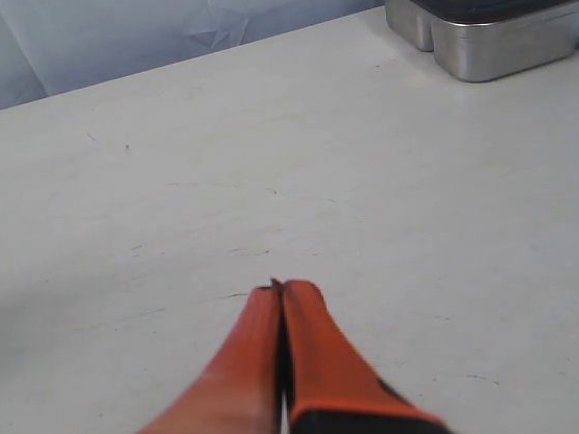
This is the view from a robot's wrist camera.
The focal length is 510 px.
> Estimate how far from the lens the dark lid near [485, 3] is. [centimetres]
In this image, the depth of the dark lid near [485, 3] is roughly 44.2 centimetres.
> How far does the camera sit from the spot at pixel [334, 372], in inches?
The spot at pixel [334, 372] lies at roughly 3.2 inches from the camera.
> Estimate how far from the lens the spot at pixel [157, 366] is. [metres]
The distance from the camera to the spot at pixel [157, 366] is 0.321 metres.
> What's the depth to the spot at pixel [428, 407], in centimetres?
Seen from the camera, the spot at pixel [428, 407] lies at a depth of 27.6 centimetres.
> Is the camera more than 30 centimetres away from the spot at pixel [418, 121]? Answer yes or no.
Yes
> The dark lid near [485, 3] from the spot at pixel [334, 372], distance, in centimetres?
From the dark lid near [485, 3] to the spot at pixel [334, 372] it is 44.7 centimetres.
